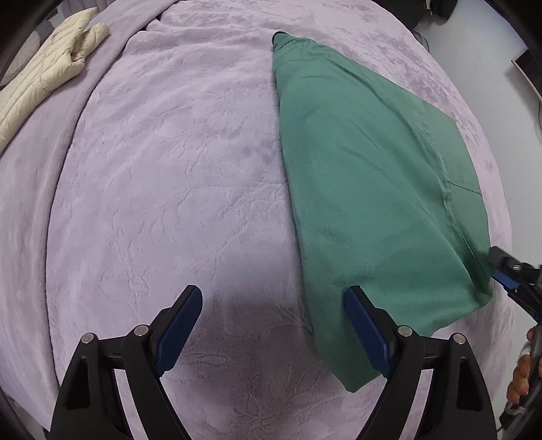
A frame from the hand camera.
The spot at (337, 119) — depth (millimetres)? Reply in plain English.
Depth: 152 mm.
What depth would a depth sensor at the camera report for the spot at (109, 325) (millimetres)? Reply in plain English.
I'd say 138 mm.
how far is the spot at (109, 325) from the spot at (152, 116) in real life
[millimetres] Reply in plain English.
Looks like 220 mm.
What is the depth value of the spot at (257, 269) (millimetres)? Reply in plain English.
Maybe 169 mm.
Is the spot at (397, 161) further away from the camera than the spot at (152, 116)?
nope
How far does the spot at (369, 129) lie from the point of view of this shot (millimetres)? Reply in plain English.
It's roughly 151 mm from the lens.
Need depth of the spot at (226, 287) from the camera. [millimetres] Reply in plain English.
It's 163 mm away.
